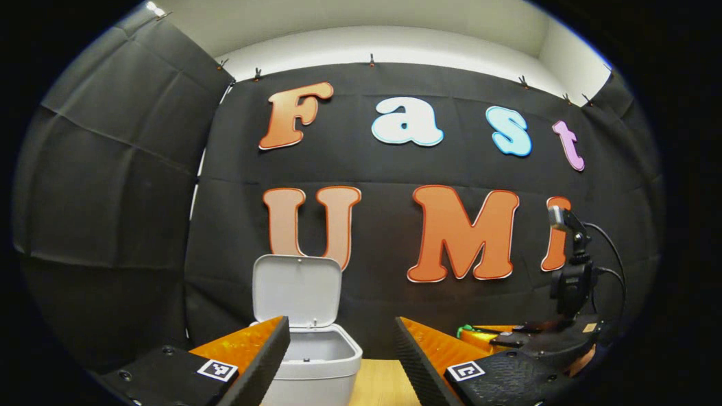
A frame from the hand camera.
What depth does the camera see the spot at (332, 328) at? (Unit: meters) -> 0.468 meters
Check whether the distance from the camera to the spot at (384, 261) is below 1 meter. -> Yes
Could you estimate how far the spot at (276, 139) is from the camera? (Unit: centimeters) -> 78.4 centimeters
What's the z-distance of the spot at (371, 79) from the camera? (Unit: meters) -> 0.816 meters
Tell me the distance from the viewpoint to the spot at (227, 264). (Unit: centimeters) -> 65.0 centimeters
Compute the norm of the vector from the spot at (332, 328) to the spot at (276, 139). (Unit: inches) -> 30.1 inches
